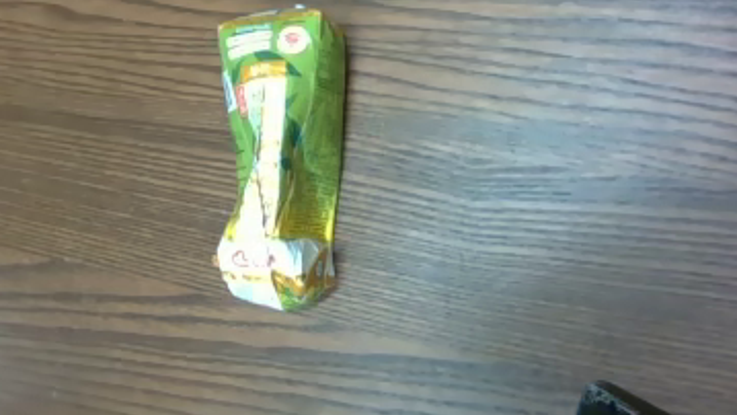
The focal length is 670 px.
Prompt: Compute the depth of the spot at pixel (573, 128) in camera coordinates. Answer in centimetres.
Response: Roughly 31.3 centimetres.

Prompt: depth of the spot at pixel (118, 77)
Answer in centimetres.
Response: Roughly 37.3 centimetres.

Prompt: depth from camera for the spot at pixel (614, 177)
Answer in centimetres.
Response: Roughly 30.9 centimetres.

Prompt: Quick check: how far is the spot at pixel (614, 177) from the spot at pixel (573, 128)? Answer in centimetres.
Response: Roughly 2.7 centimetres.

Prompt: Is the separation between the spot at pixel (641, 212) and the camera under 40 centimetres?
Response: Yep.

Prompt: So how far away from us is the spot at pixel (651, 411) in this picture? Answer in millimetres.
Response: Roughly 90 millimetres.

